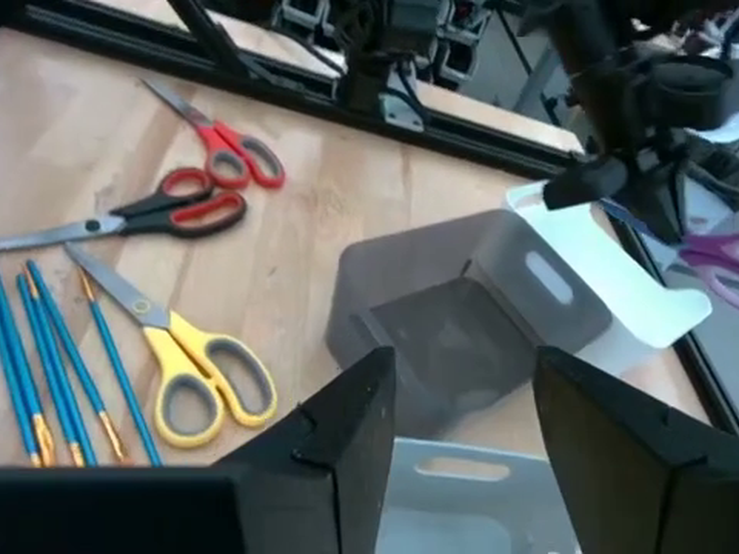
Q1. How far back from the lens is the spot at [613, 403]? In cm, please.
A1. 7.2

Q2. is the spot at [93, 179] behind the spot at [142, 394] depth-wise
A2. yes

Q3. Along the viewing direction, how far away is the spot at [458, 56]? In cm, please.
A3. 220.2

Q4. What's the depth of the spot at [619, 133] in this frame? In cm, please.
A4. 35.0

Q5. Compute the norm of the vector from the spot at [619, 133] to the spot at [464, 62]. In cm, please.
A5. 204.8

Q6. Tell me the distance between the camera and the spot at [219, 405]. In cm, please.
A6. 31.9

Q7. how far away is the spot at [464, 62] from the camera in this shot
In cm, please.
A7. 219.6

